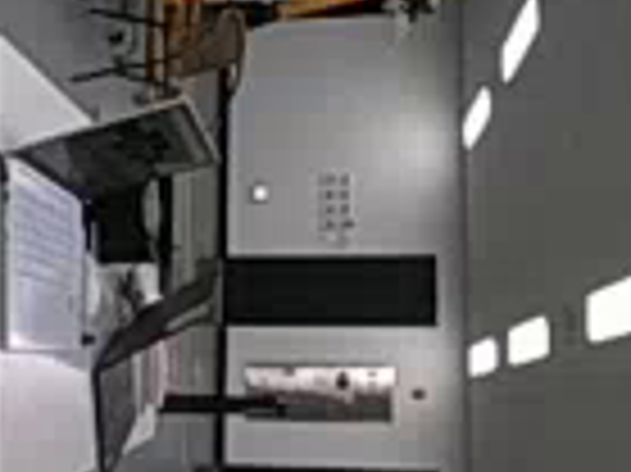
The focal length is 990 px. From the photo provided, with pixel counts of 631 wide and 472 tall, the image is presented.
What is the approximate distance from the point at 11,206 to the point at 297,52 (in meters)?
6.294

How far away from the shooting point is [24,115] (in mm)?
1259

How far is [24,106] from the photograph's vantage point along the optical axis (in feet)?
4.138

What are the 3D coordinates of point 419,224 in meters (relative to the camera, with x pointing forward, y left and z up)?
(7.510, -0.729, 0.076)

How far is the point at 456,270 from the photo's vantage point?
7.561 metres

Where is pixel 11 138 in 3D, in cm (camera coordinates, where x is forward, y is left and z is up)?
(120.8, 38.4, 12.4)

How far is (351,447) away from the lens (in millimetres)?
7493

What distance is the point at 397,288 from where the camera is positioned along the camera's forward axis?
750.4cm

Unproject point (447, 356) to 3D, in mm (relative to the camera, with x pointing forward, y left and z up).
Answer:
(7583, -943, -904)

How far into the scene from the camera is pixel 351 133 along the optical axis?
24.314ft

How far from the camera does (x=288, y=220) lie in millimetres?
7352

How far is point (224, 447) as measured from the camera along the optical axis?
7355 millimetres

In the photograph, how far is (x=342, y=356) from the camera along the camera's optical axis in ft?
24.467
